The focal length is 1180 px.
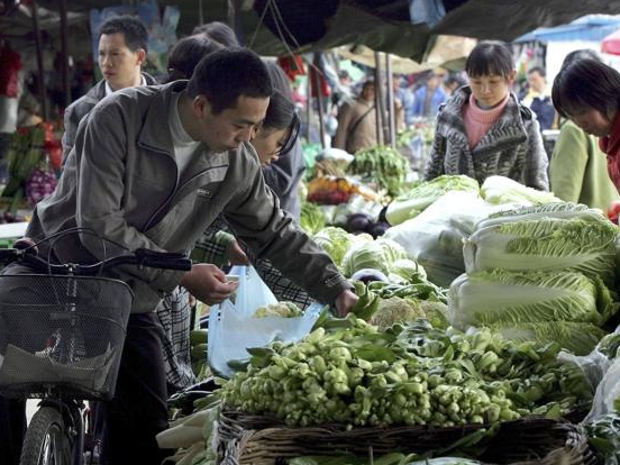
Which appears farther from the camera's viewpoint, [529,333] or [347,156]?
[347,156]

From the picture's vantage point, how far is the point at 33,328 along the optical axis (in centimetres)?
363

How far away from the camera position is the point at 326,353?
3.24m

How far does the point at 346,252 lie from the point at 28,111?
865 centimetres

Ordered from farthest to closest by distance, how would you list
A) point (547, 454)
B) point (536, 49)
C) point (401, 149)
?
1. point (536, 49)
2. point (401, 149)
3. point (547, 454)

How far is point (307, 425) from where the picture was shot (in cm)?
302

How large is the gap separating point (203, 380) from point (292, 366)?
2007 mm

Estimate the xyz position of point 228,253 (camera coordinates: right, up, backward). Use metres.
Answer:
(-0.39, -0.10, -5.67)

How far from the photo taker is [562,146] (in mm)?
7572

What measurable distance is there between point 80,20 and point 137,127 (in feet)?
34.5

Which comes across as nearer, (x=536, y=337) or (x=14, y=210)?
(x=536, y=337)

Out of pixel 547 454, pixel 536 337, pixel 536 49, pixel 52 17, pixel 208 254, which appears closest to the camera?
pixel 547 454

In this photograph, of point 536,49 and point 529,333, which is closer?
point 529,333

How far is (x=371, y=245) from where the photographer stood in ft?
21.0

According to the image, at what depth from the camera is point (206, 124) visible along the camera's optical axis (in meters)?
4.06

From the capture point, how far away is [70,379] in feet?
12.0

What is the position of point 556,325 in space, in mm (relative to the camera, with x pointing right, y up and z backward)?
(835, -314, -3970)

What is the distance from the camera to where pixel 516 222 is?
4.19 meters

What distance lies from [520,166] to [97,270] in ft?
15.6

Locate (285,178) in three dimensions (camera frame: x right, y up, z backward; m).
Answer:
(-0.13, 0.29, -6.31)

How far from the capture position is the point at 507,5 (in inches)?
415

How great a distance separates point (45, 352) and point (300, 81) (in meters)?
15.9

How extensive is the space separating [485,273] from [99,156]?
1413 mm
